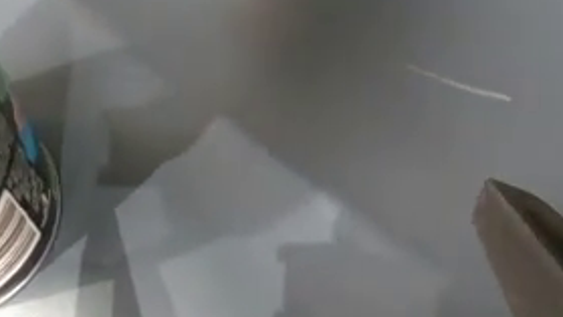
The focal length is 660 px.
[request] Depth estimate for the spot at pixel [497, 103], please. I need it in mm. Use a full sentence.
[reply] From the lens, the spot at pixel [497, 103] is about 217 mm away.
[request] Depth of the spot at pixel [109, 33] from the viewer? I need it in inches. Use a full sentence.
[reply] The z-distance from the camera to the spot at pixel [109, 33] is 8.6 in.
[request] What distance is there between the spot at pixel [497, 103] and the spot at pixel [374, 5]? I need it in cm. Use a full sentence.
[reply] Between the spot at pixel [497, 103] and the spot at pixel [374, 5], the distance is 5.1 cm.
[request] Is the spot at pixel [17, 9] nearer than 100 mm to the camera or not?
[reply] No
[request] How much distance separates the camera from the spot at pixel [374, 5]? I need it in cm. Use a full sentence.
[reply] The spot at pixel [374, 5] appears at a camera distance of 22.9 cm.
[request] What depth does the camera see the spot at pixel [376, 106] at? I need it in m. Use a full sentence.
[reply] Looking through the camera, the spot at pixel [376, 106] is about 0.213 m away.
